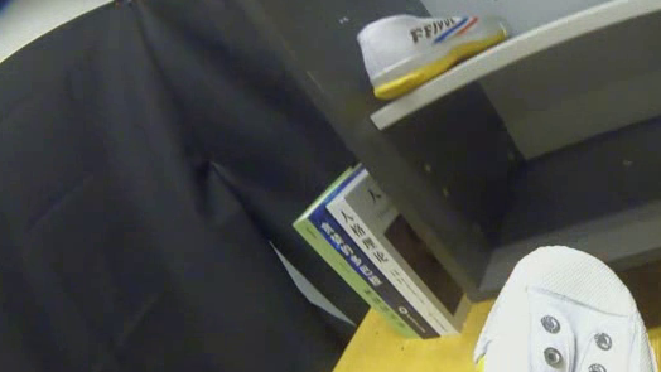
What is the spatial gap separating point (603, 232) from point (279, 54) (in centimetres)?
30.9

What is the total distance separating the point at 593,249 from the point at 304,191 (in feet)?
2.139

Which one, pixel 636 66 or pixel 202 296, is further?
pixel 202 296

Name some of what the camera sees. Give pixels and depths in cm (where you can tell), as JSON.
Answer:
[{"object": "shoe cabinet", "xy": [457, 187], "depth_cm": 36.7}, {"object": "pale shelf", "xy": [608, 18], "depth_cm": 20.0}, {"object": "black cloth wall", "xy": [104, 313]}]

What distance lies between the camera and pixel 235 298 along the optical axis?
33.50 inches

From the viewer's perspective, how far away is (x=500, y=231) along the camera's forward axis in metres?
0.382

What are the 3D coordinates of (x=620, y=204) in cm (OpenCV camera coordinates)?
(24.2, 0.9, 29.0)

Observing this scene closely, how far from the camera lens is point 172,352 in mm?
741

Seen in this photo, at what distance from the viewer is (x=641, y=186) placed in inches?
11.53

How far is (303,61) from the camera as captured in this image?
1.040 feet

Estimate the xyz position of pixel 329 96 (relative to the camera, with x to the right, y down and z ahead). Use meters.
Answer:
(-0.006, -0.079, 0.319)

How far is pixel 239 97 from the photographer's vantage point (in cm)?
84.5

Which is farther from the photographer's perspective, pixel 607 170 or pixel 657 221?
pixel 607 170

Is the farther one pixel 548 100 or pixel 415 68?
pixel 548 100

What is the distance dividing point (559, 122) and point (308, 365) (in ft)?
2.443

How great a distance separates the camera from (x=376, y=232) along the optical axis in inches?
17.44

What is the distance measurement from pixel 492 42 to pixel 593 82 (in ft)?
0.655

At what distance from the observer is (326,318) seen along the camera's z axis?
0.912m
